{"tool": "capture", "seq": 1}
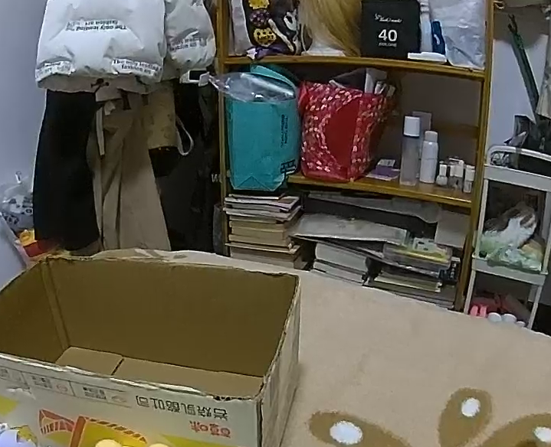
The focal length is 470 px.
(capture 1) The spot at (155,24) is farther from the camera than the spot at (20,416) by 71.3 cm.
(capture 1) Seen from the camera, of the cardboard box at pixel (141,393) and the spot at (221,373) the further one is the spot at (221,373).
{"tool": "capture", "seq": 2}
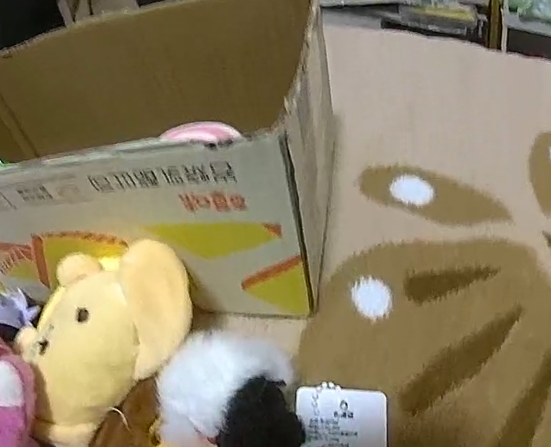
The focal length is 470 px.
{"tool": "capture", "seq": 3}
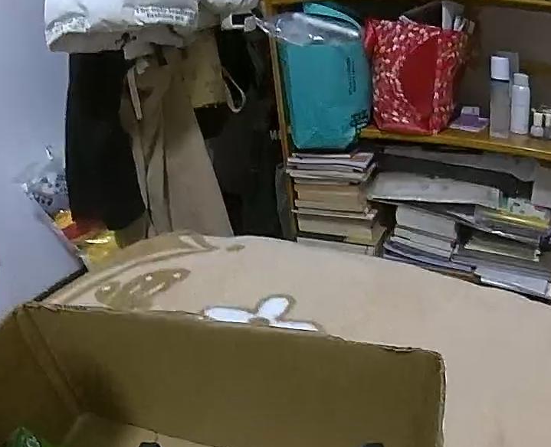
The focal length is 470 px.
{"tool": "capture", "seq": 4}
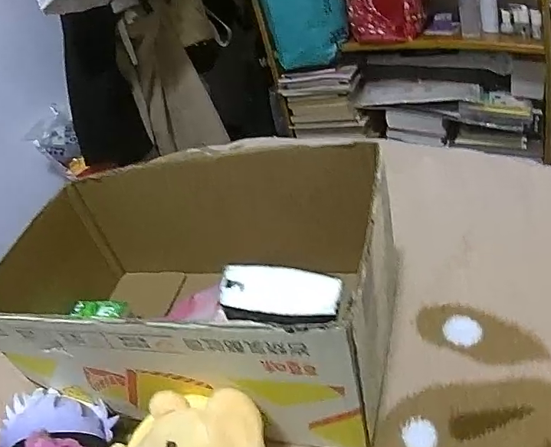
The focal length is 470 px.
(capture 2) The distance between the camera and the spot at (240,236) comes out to 18.7 cm.
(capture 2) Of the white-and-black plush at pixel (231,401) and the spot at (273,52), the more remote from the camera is the spot at (273,52).
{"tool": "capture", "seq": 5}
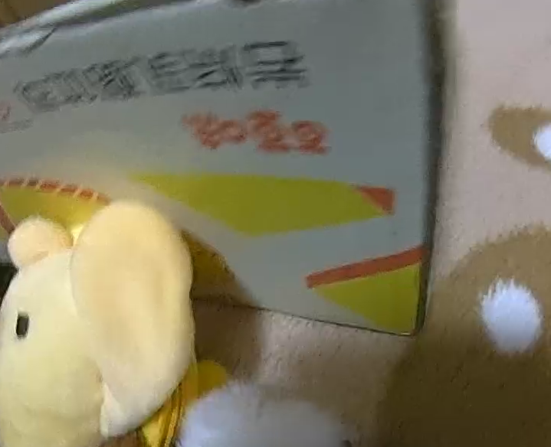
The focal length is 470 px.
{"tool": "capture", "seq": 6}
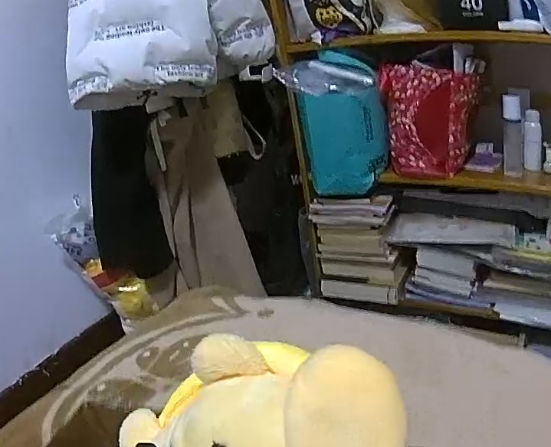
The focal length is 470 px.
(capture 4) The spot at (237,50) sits 127.2 cm from the camera.
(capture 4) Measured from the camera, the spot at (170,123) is 126.5 cm away.
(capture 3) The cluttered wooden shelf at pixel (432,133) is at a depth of 99.1 cm.
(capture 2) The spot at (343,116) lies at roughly 35.3 cm from the camera.
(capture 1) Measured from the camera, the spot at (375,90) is 116.0 cm away.
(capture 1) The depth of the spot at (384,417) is 37.6 cm.
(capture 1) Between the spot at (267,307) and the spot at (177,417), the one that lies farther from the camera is the spot at (267,307).
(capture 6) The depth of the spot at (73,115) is 125.4 cm.
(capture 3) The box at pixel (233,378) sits 23.3 cm from the camera.
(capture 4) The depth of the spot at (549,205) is 39.5 cm.
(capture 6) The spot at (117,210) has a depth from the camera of 112.0 cm.
